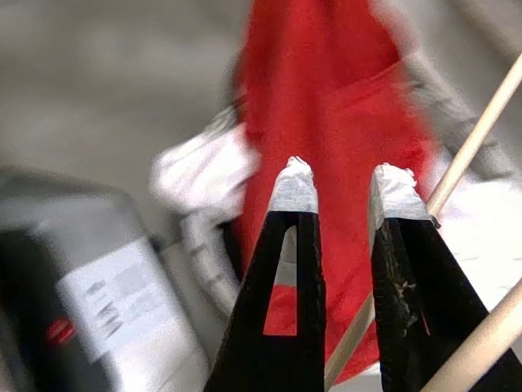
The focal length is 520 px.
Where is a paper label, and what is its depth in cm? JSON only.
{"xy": [118, 289], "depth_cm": 57.8}
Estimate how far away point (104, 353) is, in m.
0.55
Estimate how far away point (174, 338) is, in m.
0.57
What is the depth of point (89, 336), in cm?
55.8
